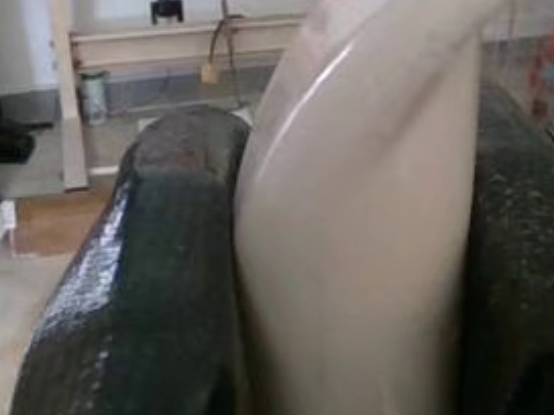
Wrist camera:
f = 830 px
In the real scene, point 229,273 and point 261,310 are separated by 0.004 m, point to point.
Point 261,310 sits 0.069 m from the camera.
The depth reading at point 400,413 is 0.073 m.
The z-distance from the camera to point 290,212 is 0.064 m.
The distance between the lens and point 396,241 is 0.064 m.
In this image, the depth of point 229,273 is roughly 0.068 m.
